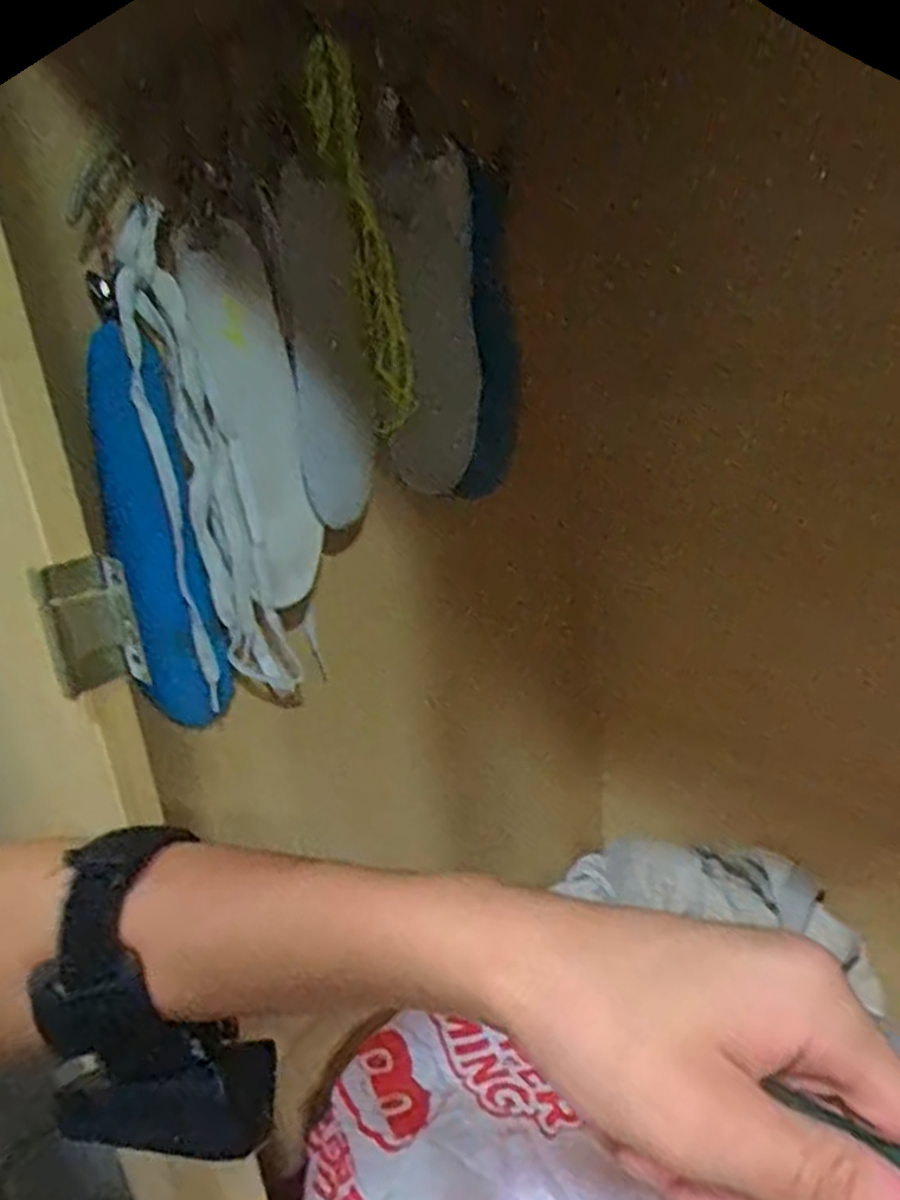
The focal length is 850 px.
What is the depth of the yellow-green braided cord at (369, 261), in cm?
63.6
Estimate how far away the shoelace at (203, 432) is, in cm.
55.5
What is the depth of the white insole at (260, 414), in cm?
57.9
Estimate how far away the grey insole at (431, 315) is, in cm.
68.8
